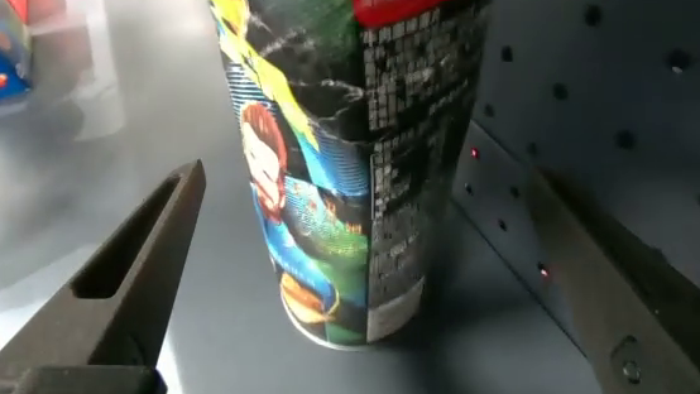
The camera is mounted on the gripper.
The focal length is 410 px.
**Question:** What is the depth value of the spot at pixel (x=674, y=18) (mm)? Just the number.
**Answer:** 91

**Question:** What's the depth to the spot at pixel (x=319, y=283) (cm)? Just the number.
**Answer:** 13

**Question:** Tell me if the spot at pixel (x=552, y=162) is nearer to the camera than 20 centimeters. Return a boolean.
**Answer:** True

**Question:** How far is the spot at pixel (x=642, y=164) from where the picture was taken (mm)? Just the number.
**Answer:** 111

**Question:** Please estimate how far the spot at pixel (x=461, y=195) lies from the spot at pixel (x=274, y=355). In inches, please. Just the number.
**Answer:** 5

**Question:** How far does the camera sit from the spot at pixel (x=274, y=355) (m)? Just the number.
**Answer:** 0.19

